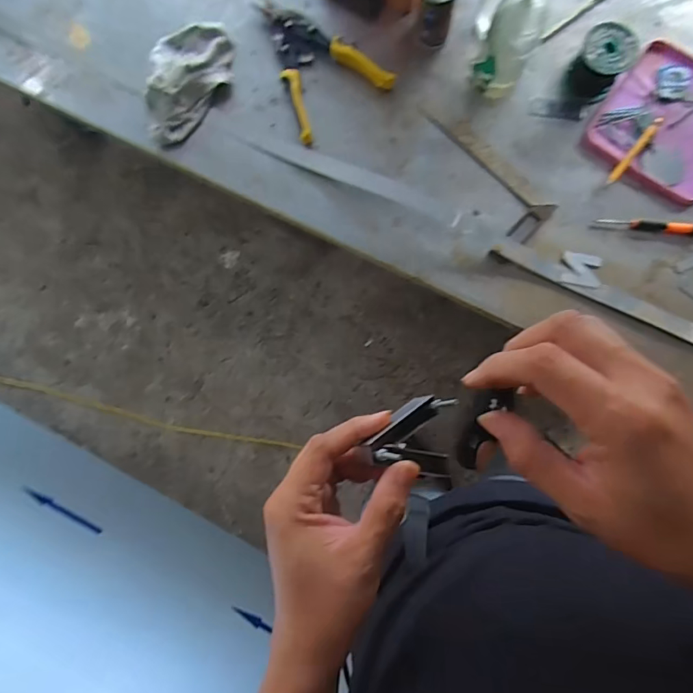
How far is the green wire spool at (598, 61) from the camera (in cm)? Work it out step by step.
Endpoints: (623, 24), (582, 100)
True size ~ 11.8 cm
Size in the image = sqrt((623 - 582)**2 + (100 - 24)**2) = 86 px
Focal length ~ 470 px
Depth = focal length * true size / size in the image = 470 * 11.8 / 86 = 64.5 cm
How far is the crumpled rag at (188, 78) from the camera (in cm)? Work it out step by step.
Endpoints: (195, 23), (178, 145)
True size ~ 17.7 cm
Size in the image = sqrt((195 - 178)**2 + (145 - 23)**2) = 123 px
Depth = focal length * true size / size in the image = 470 * 17.7 / 123 = 67.6 cm
